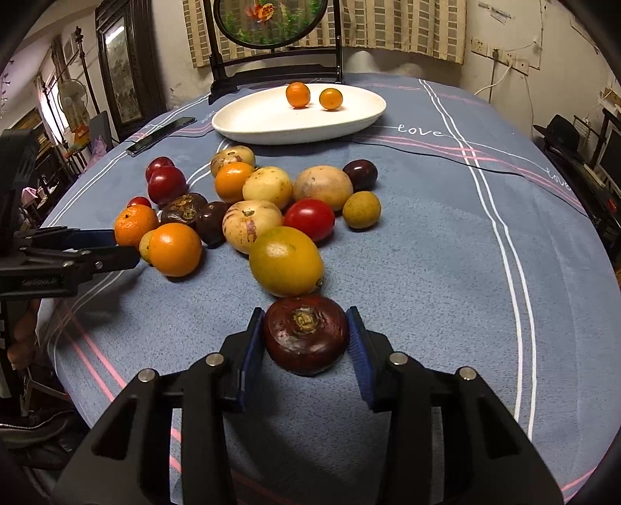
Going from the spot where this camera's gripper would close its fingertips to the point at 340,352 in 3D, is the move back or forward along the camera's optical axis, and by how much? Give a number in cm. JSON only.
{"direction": "back", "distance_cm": 2.8}

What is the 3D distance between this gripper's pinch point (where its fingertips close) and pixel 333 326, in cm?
2.8

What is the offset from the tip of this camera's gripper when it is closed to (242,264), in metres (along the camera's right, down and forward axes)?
(-0.044, -0.029, 0.025)

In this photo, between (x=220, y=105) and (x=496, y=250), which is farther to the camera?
(x=220, y=105)

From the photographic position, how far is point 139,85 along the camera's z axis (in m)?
0.965

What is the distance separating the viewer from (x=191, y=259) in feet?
0.472

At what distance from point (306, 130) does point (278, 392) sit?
0.751 feet

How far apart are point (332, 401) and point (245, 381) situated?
48 millimetres

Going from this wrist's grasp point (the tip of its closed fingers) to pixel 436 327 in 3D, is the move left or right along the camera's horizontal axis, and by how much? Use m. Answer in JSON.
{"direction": "right", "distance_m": 0.069}

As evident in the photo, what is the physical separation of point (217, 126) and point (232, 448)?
34.3 cm

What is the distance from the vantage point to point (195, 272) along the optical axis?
15.3cm

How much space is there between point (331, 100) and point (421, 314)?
33.0cm

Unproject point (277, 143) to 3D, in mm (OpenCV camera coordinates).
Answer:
(-33, -122, 245)

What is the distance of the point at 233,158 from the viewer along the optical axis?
0.667ft

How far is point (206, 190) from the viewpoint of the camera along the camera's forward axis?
221 millimetres

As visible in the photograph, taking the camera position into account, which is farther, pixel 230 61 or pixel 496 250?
pixel 230 61

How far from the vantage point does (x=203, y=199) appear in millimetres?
183

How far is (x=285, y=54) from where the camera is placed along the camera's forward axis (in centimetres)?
44.7

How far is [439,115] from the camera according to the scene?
1.015ft

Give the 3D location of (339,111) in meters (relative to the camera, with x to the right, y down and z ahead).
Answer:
(0.051, -0.223, 0.325)

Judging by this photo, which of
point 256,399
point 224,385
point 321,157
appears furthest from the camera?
point 321,157

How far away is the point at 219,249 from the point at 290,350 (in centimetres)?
10.0

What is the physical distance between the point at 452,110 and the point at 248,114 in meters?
0.375

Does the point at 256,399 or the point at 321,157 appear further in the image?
the point at 321,157

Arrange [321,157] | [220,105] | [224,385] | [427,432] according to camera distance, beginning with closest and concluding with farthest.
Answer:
1. [427,432]
2. [224,385]
3. [321,157]
4. [220,105]

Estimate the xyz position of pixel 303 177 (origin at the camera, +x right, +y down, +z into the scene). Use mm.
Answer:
(-3, -56, 172)

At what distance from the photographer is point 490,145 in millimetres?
240
